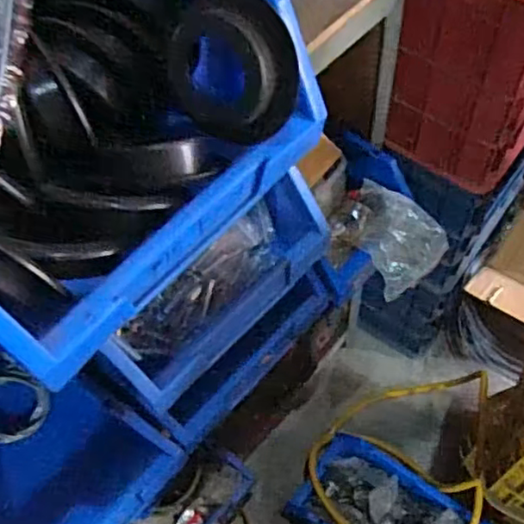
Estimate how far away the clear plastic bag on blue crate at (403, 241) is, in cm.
94.5
